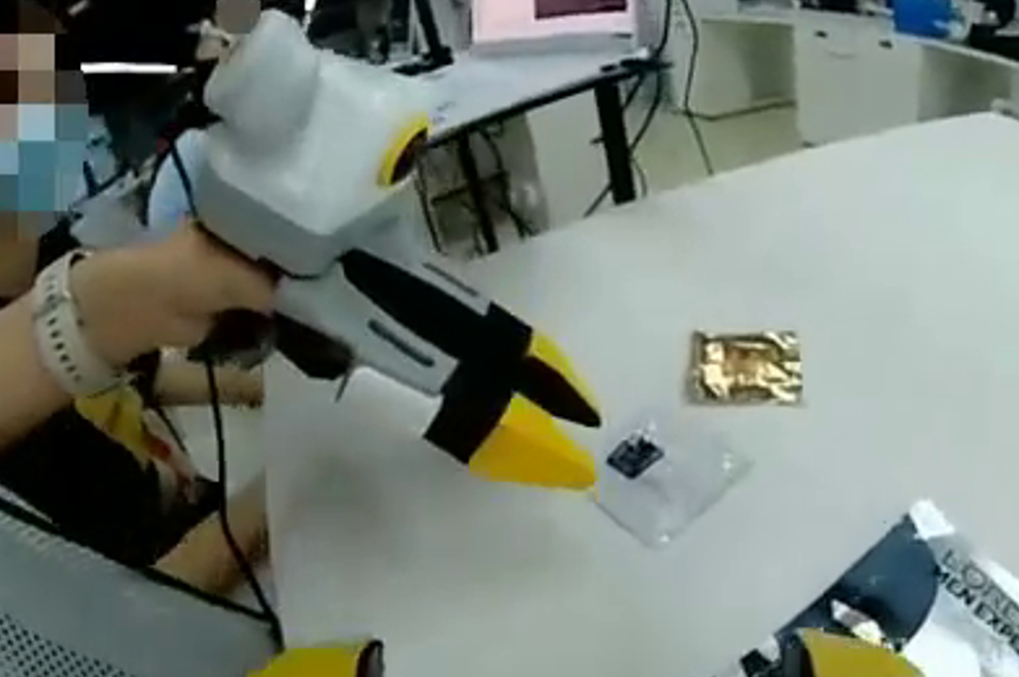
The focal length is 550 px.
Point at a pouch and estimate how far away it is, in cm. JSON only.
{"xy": [996, 641], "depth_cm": 15.2}
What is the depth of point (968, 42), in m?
1.566
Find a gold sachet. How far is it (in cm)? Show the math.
Position in the image: (746, 365)
Edge pixels: (689, 368), (801, 368)
Size in the image = 801 - 689 = 112 px
True size ≈ 6.4 cm
Distance from the camera = focal length · true size / size in the image = 550 · 6.4 / 112 = 31.4 cm
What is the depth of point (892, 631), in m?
0.169
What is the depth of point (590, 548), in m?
0.230
